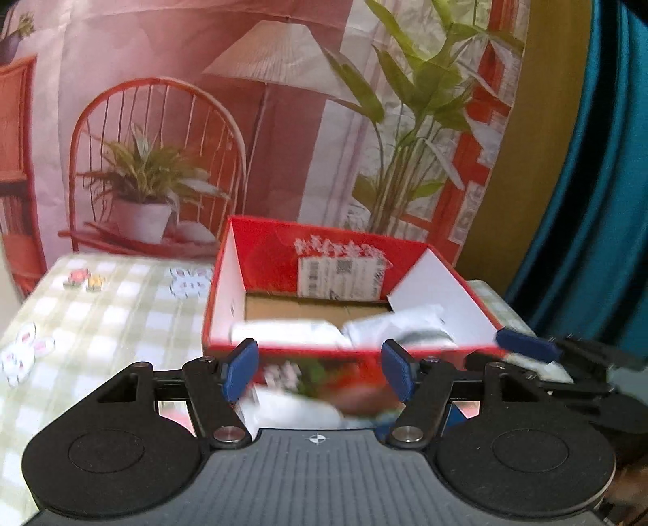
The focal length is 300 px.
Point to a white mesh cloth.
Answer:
[291,333]

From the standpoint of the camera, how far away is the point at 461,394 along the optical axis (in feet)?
0.274

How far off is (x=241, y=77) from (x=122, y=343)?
0.443 meters

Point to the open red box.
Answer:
(225, 291)

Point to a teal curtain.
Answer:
(587, 202)

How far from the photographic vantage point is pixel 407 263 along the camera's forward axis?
17.56 inches

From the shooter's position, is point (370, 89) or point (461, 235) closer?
point (370, 89)

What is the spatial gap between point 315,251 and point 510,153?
1.702 feet

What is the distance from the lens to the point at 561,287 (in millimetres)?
594

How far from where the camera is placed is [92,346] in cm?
28.1

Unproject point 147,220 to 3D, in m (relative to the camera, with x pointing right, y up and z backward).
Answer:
(-0.344, 0.104, -0.534)

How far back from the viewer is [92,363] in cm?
26.4

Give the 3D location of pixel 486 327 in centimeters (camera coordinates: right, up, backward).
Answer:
(18.8, -6.2, -29.6)

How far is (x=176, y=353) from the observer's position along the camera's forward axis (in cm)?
31.9

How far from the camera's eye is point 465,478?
4.3cm

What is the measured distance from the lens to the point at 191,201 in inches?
20.87

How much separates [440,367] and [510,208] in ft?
2.337

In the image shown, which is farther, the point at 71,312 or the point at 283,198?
the point at 283,198

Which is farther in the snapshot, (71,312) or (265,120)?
(265,120)

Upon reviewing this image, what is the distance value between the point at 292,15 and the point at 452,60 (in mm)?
302
